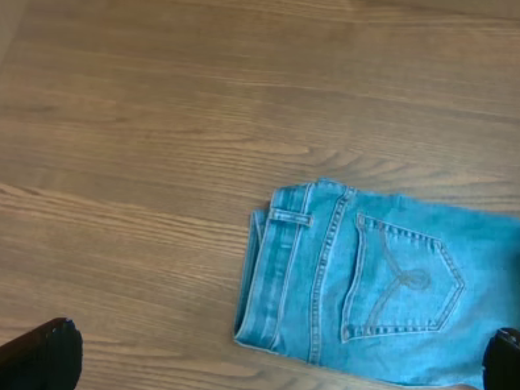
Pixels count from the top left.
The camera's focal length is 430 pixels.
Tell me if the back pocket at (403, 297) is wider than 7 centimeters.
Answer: yes
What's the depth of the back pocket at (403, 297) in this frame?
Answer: 19.7 inches
